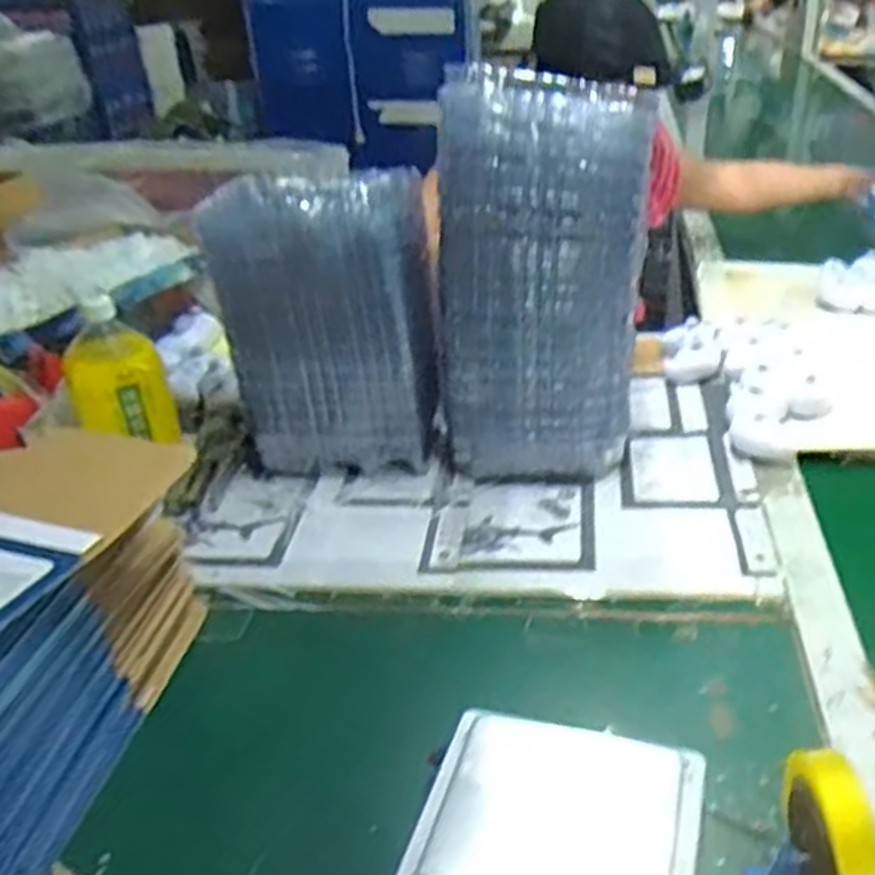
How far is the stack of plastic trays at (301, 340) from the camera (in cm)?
96.4
